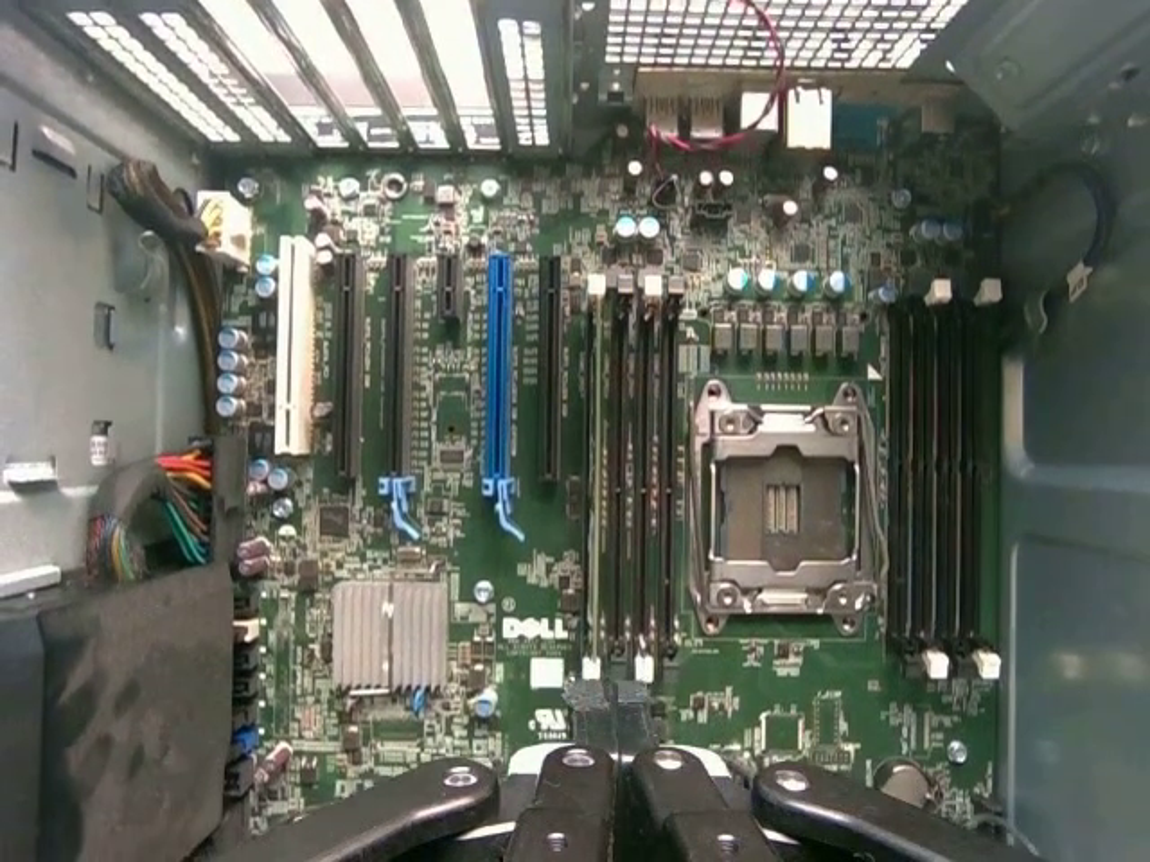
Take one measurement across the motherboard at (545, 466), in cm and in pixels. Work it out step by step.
Real span ~ 30.5 cm
Edges: (251, 467), (996, 465)
Apparent span = sqrt((996 - 251)**2 + (467 - 465)**2) = 745 px
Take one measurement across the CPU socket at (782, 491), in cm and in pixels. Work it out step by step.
Real span ~ 8.4 cm
Edges: (782, 406), (782, 613)
Apparent span = 613 - 406 = 207 px
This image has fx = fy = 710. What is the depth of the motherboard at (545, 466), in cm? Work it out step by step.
Distance from the camera = focal length * real span / apparent span = 710 * 30.5 / 745 = 29.1 cm
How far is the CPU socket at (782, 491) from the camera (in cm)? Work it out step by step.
Distance from the camera = focal length * real span / apparent span = 710 * 8.4 / 207 = 28.8 cm
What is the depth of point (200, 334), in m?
0.28
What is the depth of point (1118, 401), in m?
0.24
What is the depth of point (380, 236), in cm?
29.3
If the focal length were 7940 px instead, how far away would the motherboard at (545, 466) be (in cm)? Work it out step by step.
Distance from the camera = focal length * real span / apparent span = 7940 * 30.5 / 745 = 325.1 cm
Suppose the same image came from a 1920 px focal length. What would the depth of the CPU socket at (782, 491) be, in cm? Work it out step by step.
Distance from the camera = focal length * real span / apparent span = 1920 * 8.4 / 207 = 77.9 cm
